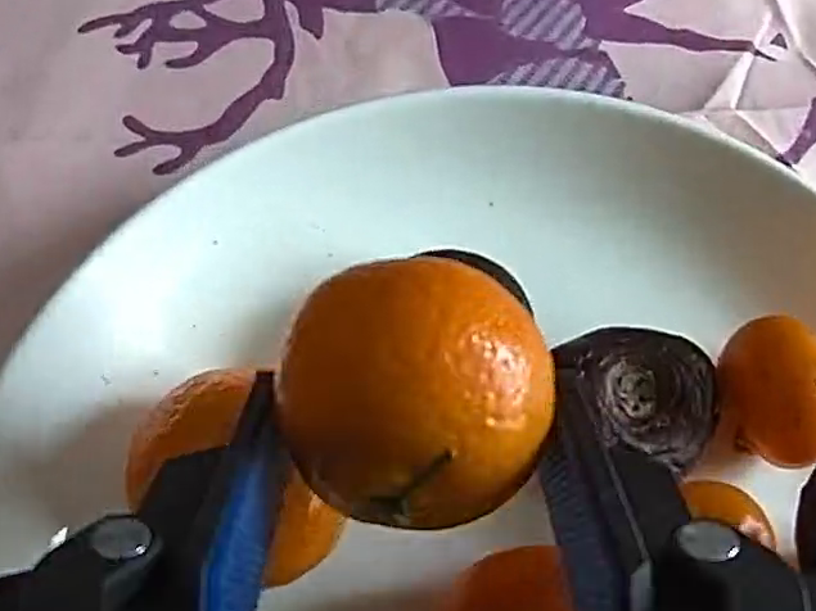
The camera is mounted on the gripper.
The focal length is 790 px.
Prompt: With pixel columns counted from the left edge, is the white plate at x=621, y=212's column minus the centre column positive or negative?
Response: positive

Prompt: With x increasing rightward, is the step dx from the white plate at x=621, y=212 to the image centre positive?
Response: no

